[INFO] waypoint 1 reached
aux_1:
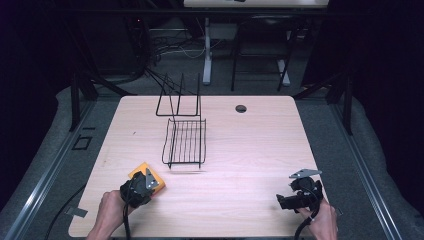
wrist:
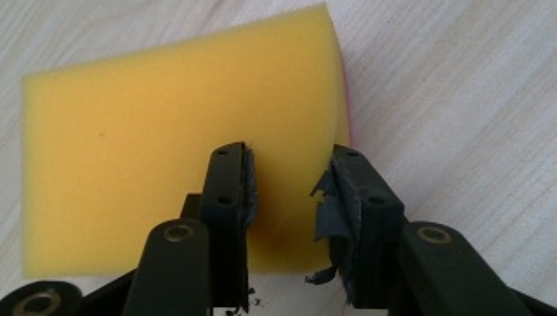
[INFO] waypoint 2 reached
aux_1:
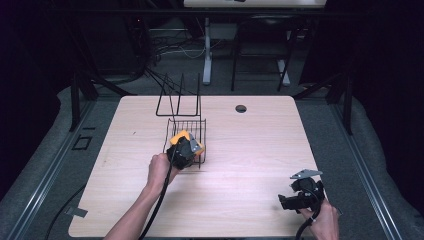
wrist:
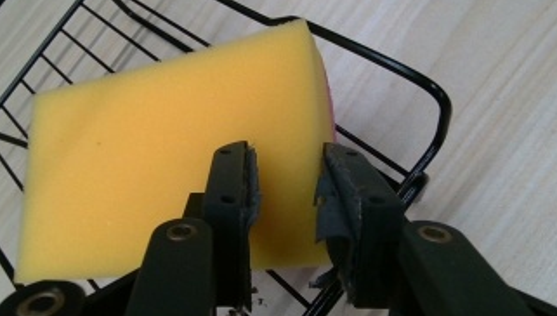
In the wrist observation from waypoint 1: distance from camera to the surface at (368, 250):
3.0 in.
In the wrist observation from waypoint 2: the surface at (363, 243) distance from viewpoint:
2.9 in.
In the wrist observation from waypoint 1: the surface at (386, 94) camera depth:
4.9 in.
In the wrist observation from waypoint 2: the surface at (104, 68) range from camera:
8.7 in.
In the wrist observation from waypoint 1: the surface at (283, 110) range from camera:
4.0 in.
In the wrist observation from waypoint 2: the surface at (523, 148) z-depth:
5.7 in.
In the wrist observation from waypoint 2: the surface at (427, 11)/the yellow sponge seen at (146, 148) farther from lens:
The surface at (427, 11).
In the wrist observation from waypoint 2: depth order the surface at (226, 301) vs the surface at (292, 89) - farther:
The surface at (292, 89).
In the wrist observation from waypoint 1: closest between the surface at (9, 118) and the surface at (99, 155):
The surface at (99, 155).
